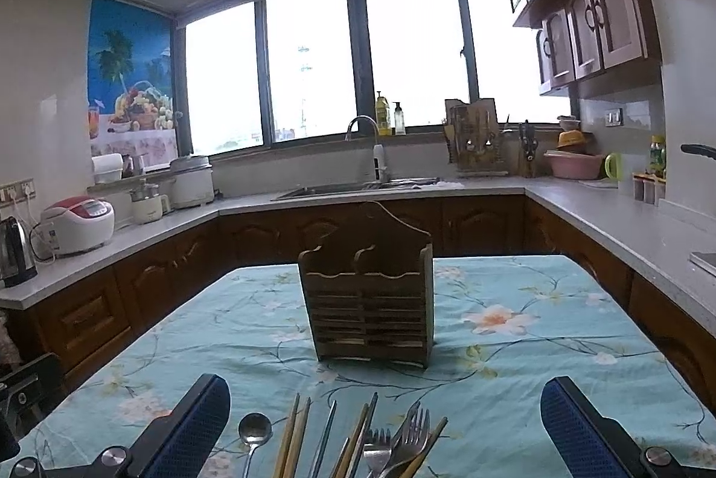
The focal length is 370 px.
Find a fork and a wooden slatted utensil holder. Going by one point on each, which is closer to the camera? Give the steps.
Fork: at (377, 450), depth: about 29.9 cm
Wooden slatted utensil holder: at (367, 278), depth: about 40.3 cm
Compare the depths: 29.9 < 40.3
Closer to the camera: fork
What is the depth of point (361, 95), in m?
2.076
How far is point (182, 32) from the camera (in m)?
1.971
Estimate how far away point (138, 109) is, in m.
1.771
